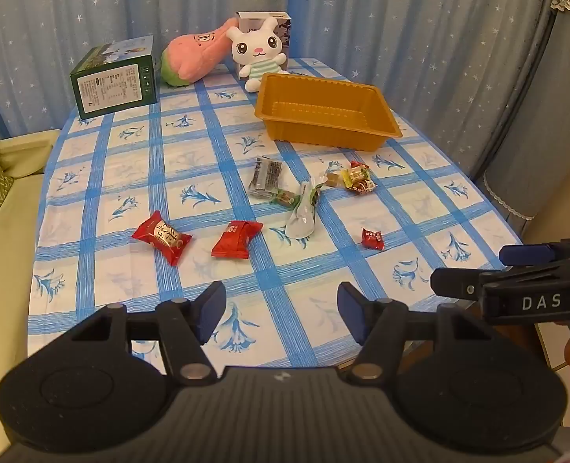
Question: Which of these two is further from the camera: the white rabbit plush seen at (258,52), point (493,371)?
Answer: The white rabbit plush seen at (258,52) is further away.

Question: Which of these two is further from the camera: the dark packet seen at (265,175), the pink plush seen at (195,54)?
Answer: The pink plush is further away.

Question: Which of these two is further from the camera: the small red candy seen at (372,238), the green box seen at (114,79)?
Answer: The green box is further away.

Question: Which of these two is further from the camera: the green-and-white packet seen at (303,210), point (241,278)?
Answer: The green-and-white packet seen at (303,210) is further away.

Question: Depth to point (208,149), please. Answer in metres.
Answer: Approximately 0.507 m.

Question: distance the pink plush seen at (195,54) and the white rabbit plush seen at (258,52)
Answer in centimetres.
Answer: That's roughly 16.3 cm.

